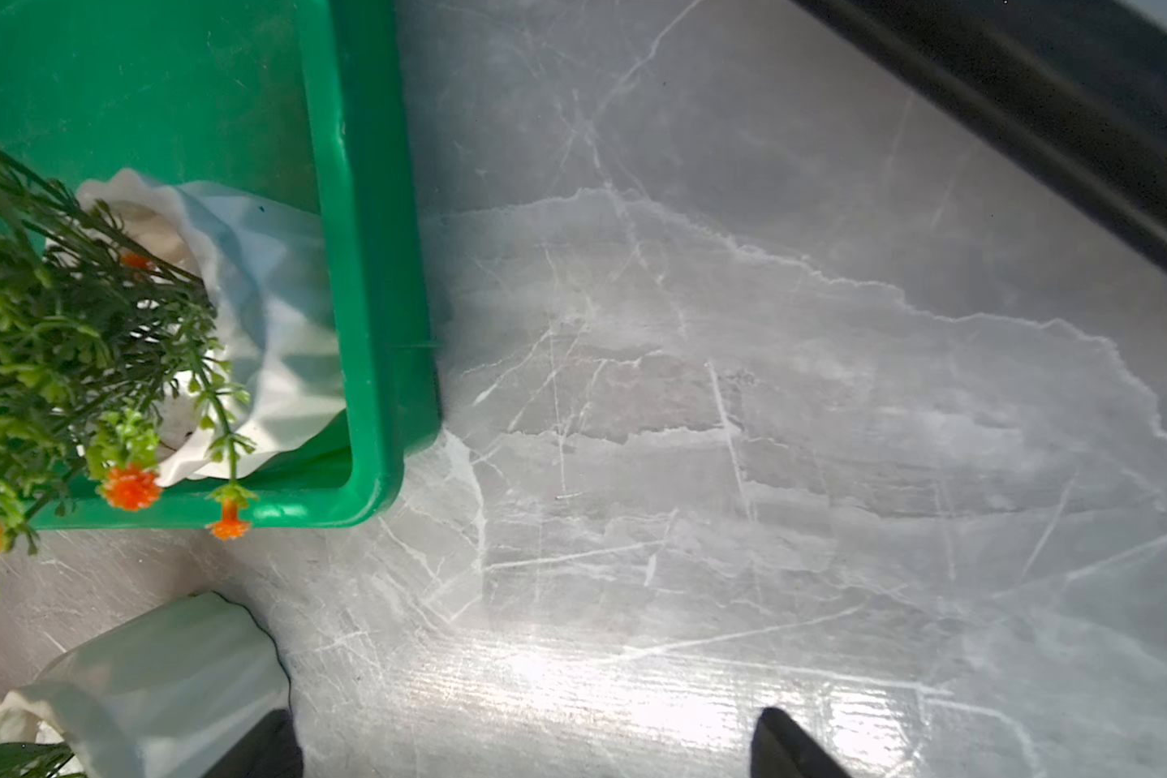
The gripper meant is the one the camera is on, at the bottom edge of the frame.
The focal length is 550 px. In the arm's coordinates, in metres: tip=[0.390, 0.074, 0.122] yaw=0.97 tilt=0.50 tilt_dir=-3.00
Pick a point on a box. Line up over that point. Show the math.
Box: at (368, 290)
Going straight down, the gripper lands at: (632, 548)
Offset right in the image ≈ -0.063 m
Offset up in the image ≈ 0.080 m
Image right, in the arm's axes = (cos(yaw), sin(yaw)) = (cos(0.97), sin(0.97)) = (0.565, 0.825)
Image up, in the arm's axes = (-sin(yaw), cos(yaw)) = (-0.825, 0.565)
Move = offset right × image right + offset up × image up = -0.063 × (0.565, 0.825) + 0.080 × (-0.825, 0.565) = (-0.102, -0.007) m
Target = tip + move = (0.390, 0.074) + (-0.102, -0.007) = (0.288, 0.067) m
Length of the move = √((-0.102)² + (-0.007)²) = 0.102 m
Lined up before the move (within 0.02 m)? 0.102 ≥ 0.02, so no
